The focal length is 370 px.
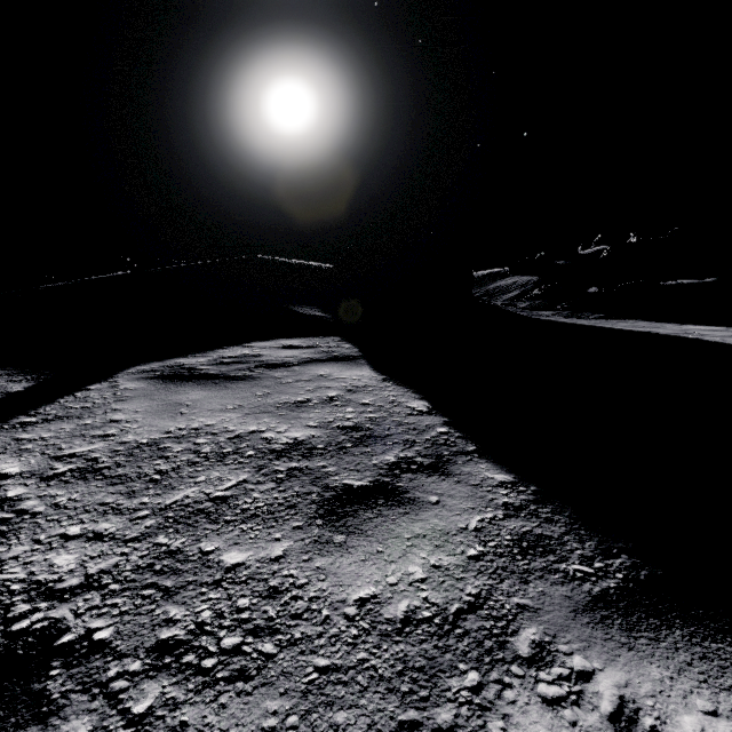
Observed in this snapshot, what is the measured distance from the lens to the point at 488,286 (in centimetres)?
6581

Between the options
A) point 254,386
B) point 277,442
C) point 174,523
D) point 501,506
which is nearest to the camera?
point 174,523

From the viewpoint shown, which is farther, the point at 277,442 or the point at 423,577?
the point at 277,442

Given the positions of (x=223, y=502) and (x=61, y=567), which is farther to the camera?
(x=223, y=502)

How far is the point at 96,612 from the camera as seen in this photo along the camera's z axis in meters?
1.14

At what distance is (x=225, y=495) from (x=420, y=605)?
40.8 inches

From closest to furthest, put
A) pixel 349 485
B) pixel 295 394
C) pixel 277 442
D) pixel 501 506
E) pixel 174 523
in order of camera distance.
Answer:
pixel 174 523 < pixel 501 506 < pixel 349 485 < pixel 277 442 < pixel 295 394

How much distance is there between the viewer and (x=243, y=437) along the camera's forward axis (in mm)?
2383

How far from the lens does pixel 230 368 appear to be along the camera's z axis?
4.22m

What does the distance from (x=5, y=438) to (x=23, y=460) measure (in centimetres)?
48

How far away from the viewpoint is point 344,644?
1.04 metres

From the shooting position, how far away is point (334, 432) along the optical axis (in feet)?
8.04

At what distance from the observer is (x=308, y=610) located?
45.2 inches

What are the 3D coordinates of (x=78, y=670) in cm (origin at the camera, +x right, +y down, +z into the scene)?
(-76, 81, 97)

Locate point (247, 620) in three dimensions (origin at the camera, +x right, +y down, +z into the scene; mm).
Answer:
(-360, 775, 1114)

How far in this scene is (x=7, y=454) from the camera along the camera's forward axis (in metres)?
2.16

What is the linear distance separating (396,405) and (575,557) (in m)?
1.75

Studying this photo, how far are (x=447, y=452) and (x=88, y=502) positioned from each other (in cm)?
184

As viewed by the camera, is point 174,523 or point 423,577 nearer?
point 423,577

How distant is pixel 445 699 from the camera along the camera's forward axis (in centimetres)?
90

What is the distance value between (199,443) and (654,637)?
2.27 metres

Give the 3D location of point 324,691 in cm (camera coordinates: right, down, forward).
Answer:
(-11, 82, 92)

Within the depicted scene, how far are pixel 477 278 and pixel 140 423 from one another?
77913 mm
